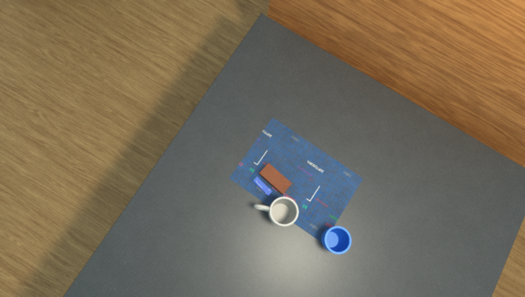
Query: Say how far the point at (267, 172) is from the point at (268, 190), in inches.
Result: About 2.0 in
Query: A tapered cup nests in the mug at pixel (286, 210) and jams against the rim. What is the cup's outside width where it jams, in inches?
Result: About 2.6 in
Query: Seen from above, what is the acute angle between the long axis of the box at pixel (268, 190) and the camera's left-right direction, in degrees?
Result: About 44°
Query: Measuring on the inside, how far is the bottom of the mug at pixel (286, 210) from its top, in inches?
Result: About 3.4 in
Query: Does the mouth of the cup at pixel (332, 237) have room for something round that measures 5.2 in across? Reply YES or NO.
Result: NO
